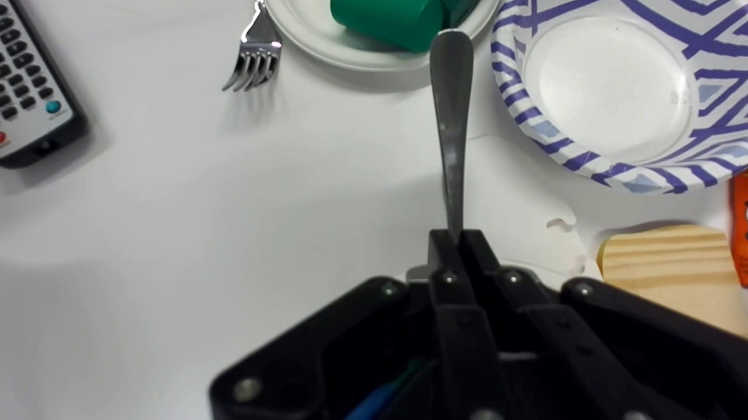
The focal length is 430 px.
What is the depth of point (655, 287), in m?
0.223
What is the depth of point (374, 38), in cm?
26.2
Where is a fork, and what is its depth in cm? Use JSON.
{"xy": [258, 59], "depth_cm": 26.1}
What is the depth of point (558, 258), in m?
0.227
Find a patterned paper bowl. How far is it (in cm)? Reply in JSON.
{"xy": [622, 70], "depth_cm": 25.9}
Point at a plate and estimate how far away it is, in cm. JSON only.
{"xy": [343, 48], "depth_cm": 25.2}
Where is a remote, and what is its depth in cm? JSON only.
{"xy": [42, 120], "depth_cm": 23.1}
